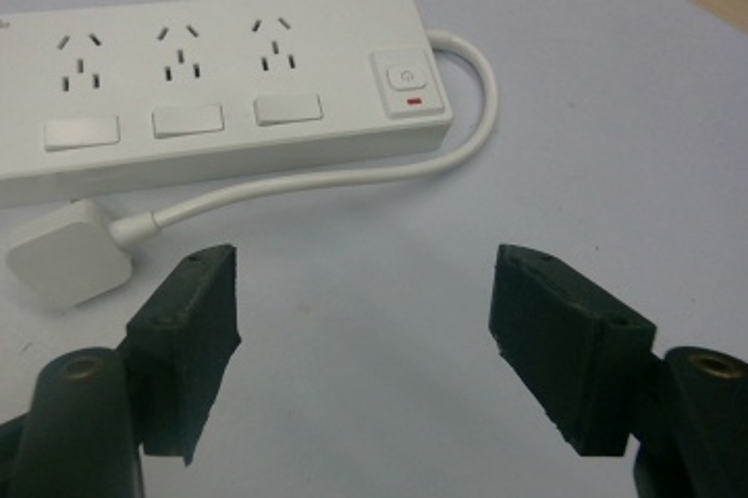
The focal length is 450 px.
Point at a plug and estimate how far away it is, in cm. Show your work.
Location: (69, 260)
Edge pixels: (20, 278), (113, 237)
Apparent span = sqrt((113 - 20)^2 + (278 - 237)^2) = 102 px
Actual span: about 3.6 cm
Distance from the camera = focal length * actual span / apparent span = 450 * 3.6 / 102 = 15.9 cm
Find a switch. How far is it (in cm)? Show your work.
Location: (71, 133)
Edge pixels: (44, 137), (116, 130)
Apparent span = sqrt((116 - 44)^2 + (137 - 130)^2) = 72 px
Actual span: about 2.9 cm
Distance from the camera = focal length * actual span / apparent span = 450 * 2.9 / 72 = 18.1 cm
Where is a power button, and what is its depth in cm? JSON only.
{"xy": [408, 77], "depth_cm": 20.9}
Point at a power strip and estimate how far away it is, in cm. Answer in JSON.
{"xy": [136, 98], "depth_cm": 19.7}
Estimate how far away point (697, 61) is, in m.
0.260
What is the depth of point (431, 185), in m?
0.222
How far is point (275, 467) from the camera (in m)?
0.178
